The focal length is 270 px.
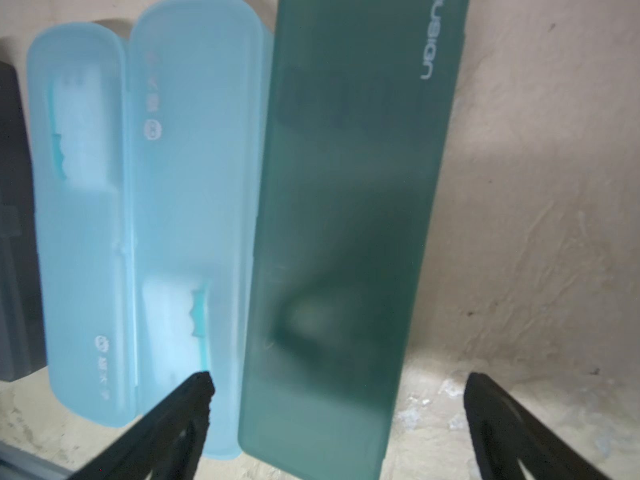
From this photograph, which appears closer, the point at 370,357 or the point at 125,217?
the point at 370,357

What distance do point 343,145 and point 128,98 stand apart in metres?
0.118

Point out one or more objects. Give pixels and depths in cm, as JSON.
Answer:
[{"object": "green case", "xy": [353, 233], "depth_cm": 11.0}, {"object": "teal case", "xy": [195, 208], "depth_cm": 14.0}]

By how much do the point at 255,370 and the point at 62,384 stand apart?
152mm

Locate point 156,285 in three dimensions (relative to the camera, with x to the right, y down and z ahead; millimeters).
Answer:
(-88, 23, 152)

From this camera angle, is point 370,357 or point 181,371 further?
point 181,371

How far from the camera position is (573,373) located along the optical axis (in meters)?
0.106

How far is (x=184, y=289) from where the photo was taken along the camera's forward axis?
148 mm

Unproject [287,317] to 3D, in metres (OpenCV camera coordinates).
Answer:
(-0.014, 0.032, 0.124)

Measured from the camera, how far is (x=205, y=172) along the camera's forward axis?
0.445 ft

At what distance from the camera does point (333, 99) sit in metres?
0.107

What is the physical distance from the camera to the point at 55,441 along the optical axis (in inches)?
9.07

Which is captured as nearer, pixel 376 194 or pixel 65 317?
pixel 376 194

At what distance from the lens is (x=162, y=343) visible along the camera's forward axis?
0.158 metres

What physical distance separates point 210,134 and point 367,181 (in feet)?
0.262

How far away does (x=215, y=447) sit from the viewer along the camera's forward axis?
0.157m

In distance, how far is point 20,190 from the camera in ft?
0.640

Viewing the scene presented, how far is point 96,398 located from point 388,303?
194 millimetres
